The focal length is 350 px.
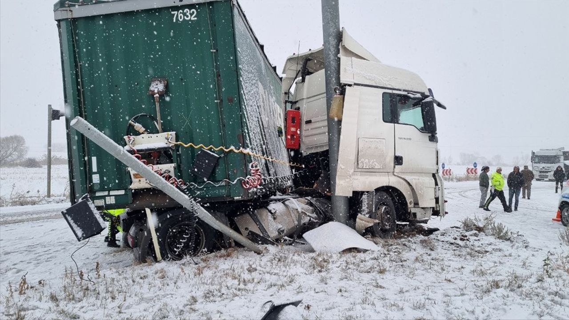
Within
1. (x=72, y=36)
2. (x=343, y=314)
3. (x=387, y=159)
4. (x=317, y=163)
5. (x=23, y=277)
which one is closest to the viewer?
(x=343, y=314)

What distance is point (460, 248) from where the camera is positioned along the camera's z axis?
5.47 meters

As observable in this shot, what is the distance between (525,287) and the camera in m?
3.43

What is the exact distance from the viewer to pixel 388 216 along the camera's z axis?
6199mm

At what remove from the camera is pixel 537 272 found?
3.95 m

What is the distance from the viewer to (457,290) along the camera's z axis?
3428 mm

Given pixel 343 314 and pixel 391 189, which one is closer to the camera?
pixel 343 314

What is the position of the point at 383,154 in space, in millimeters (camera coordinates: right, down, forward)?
(1724, -96, 6035)

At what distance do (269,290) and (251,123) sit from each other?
96.1 inches

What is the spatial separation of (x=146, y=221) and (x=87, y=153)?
1.18 meters

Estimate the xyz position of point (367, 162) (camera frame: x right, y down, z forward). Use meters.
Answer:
(1.40, 0.03, 5.88)

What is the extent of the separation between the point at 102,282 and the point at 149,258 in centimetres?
87

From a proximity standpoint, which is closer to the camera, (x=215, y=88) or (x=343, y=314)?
(x=343, y=314)

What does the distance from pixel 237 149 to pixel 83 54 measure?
236 centimetres

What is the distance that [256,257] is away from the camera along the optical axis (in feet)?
15.3

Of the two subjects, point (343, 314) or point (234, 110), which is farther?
point (234, 110)

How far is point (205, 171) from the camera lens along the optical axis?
4512 millimetres

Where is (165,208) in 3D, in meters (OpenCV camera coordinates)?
(-1.63, 0.66, 4.75)

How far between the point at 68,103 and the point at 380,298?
14.5 feet

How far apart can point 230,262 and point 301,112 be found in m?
3.85

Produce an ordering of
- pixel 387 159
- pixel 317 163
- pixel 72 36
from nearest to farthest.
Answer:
1. pixel 72 36
2. pixel 387 159
3. pixel 317 163

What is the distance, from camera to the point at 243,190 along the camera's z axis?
4.58 meters

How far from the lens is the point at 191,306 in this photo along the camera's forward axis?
3047mm
